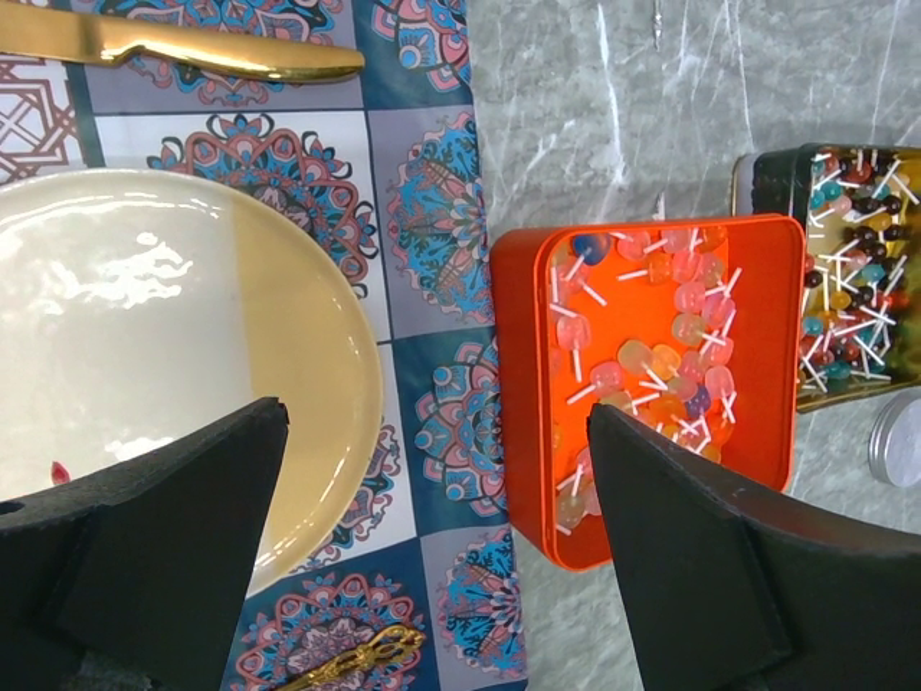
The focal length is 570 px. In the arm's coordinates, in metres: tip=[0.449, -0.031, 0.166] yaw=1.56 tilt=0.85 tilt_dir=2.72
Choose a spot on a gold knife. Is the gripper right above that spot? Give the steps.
Gold knife: at (187, 52)
Going straight down, the gripper lands at: (332, 352)
Error right in the picture ≈ -0.059 m
Error up in the picture ≈ 0.131 m
Picture right, in the arm's axes = (cos(yaw), sin(yaw)) = (cos(1.56), sin(1.56)) = (0.011, 1.000)
Picture up, in the arm's axes = (-sin(yaw), cos(yaw)) = (-1.000, 0.011)
Move = error right × picture right + error up × picture up = -0.059 × (0.011, 1.000) + 0.131 × (-1.000, 0.011) = (-0.132, -0.058) m
New position = tip + move = (0.449, -0.031) + (-0.132, -0.058) = (0.317, -0.089) m
Length of the move = √((-0.132)² + (-0.058)²) = 0.144 m
Lined up (within 0.02 m)? 0.144 ≥ 0.02, so no
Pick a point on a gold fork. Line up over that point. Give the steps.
Gold fork: at (338, 662)
Going straight down, the gripper lands at: (332, 352)
Error right in the picture ≈ 0.003 m
Error up in the picture ≈ -0.180 m
Picture right, in the arm's axes = (cos(yaw), sin(yaw)) = (cos(1.56), sin(1.56)) = (0.011, 1.000)
Picture up, in the arm's axes = (-sin(yaw), cos(yaw)) = (-1.000, 0.011)
Move = error right × picture right + error up × picture up = 0.003 × (0.011, 1.000) + (-0.180) × (-1.000, 0.011) = (0.180, 0.001) m
New position = tip + move = (0.449, -0.031) + (0.180, 0.001) = (0.629, -0.030) m
Length of the move = √(0.180² + 0.001²) = 0.180 m
Lined up before the move (within 0.02 m)? 0.180 ≥ 0.02, so no
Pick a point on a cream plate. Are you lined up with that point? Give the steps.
Cream plate: at (173, 317)
Going straight down, the gripper lands at: (332, 352)
Error right in the picture ≈ -0.070 m
Error up in the picture ≈ 0.018 m
Picture right, in the arm's axes = (cos(yaw), sin(yaw)) = (cos(1.56), sin(1.56)) = (0.011, 1.000)
Picture up, in the arm's axes = (-sin(yaw), cos(yaw)) = (-1.000, 0.011)
Move = error right × picture right + error up × picture up = -0.070 × (0.011, 1.000) + 0.018 × (-1.000, 0.011) = (-0.019, -0.070) m
New position = tip + move = (0.449, -0.031) + (-0.019, -0.070) = (0.430, -0.101) m
Length of the move = √((-0.019)² + (-0.070)²) = 0.073 m
Lined up (within 0.02 m)? 0.073 ≥ 0.02, so no
